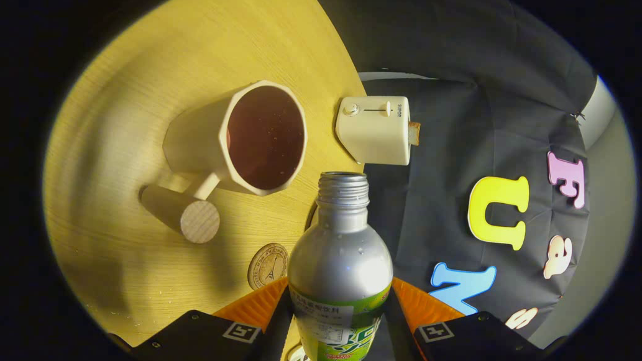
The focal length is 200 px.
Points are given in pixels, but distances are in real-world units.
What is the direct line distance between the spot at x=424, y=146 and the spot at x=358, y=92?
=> 13.1 inches
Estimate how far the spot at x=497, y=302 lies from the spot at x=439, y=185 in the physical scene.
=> 24.6 inches
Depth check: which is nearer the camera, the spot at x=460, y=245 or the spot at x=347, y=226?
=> the spot at x=347, y=226
